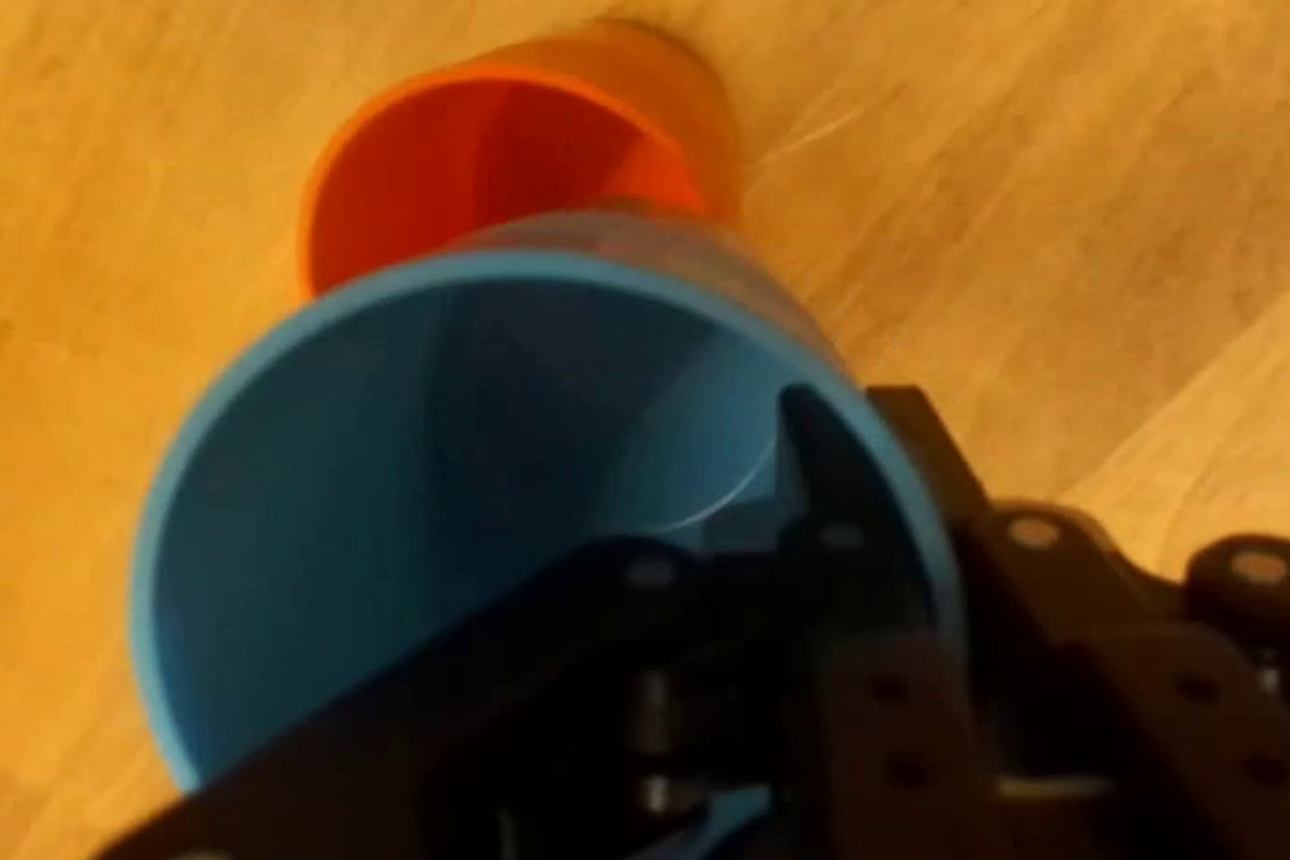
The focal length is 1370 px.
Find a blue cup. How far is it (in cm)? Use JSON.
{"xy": [505, 404], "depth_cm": 20.7}
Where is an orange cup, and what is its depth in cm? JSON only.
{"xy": [572, 147], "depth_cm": 28.9}
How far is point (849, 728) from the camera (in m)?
0.092
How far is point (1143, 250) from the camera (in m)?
0.292
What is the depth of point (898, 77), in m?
0.287
